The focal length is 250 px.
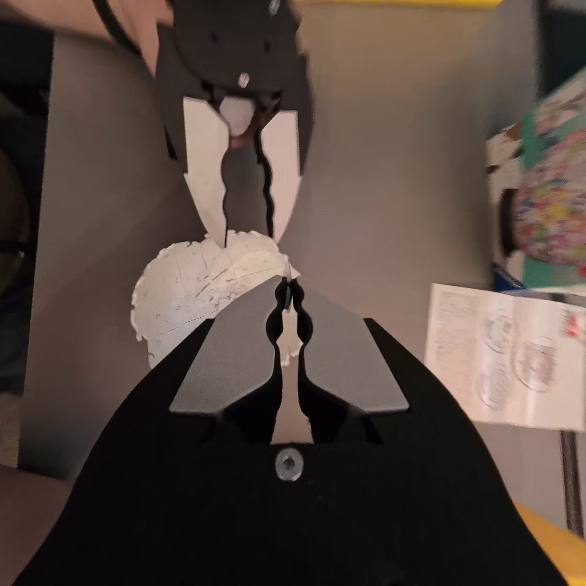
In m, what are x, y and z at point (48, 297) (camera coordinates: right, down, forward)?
(-0.240, 0.004, 0.242)

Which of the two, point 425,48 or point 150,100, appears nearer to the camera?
point 150,100

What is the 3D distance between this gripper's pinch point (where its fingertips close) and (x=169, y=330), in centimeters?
11.3

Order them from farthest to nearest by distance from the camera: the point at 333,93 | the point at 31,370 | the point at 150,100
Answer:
the point at 333,93, the point at 150,100, the point at 31,370

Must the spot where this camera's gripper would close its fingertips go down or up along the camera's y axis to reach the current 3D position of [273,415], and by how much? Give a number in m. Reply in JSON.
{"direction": "down", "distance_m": 0.133}

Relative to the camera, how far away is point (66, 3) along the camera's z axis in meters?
0.220

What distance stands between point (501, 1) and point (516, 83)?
113 millimetres

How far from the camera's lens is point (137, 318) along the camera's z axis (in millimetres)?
177

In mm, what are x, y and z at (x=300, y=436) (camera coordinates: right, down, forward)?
(8, 152, 259)

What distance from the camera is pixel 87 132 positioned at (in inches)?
10.06

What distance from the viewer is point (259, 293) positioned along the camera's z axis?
0.111 metres

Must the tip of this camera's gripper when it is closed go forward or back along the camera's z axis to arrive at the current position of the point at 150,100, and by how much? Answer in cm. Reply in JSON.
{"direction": "forward", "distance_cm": 12.0}

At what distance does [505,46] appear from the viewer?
0.318 metres

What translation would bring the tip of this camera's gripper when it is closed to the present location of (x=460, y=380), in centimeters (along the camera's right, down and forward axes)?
(19.4, 10.8, 13.8)

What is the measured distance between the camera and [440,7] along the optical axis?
311 mm

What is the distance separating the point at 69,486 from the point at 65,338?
0.131 meters

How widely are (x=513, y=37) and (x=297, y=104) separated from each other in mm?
380

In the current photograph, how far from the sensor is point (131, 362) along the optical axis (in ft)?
0.807

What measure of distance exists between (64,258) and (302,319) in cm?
27.9

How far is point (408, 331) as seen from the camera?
0.281 meters

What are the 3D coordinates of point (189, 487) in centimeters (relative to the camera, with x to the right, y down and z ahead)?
(-2.0, 3.7, 4.7)

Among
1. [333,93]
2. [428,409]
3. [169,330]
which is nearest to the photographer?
[428,409]

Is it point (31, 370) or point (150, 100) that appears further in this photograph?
point (150, 100)

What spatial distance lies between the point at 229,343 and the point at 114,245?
0.791 ft

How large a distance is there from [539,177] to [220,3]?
0.314 metres

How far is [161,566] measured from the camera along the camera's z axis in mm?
38

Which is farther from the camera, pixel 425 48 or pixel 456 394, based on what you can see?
pixel 425 48
